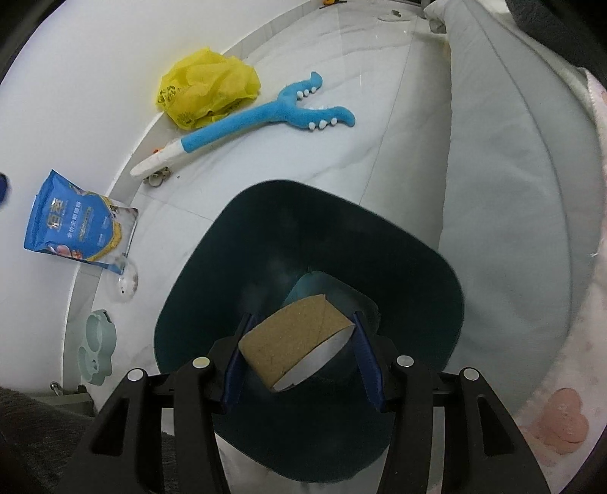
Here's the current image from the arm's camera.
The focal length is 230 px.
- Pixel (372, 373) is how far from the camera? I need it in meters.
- About 0.075 meters.
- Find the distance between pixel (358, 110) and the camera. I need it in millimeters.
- About 554 millimeters.
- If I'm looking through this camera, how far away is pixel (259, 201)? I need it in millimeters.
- About 212 millimeters.
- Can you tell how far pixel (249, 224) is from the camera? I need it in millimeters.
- About 228 millimeters.
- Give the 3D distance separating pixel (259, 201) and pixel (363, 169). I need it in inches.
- About 14.6 inches.
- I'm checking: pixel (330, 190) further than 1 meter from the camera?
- No.
